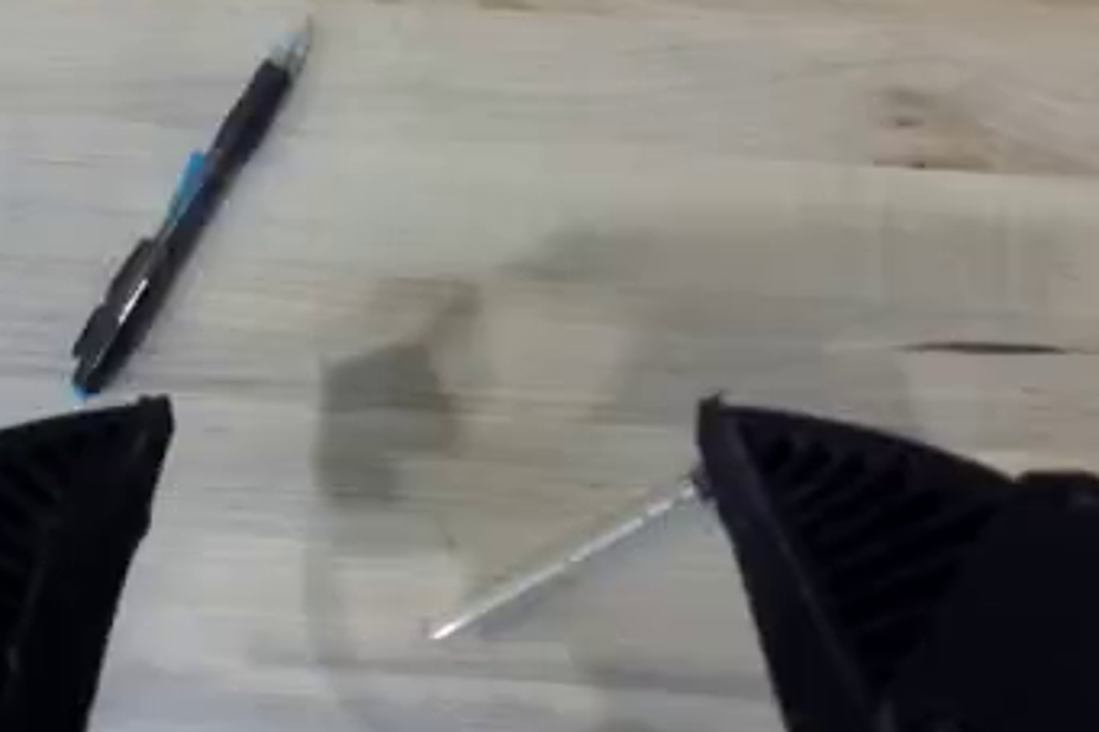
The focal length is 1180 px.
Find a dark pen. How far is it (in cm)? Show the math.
Position in the image: (156, 262)
Edges: (78, 387), (297, 30)
Apparent size = √((297 − 78)² + (387 − 30)²) = 419 px
True size ≈ 14.1 cm
Distance = focal length × true size / apparent size = 1180 × 14.1 / 419 = 39.7 cm
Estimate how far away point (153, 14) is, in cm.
40.4
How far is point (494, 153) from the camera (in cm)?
39.8
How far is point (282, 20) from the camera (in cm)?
40.2
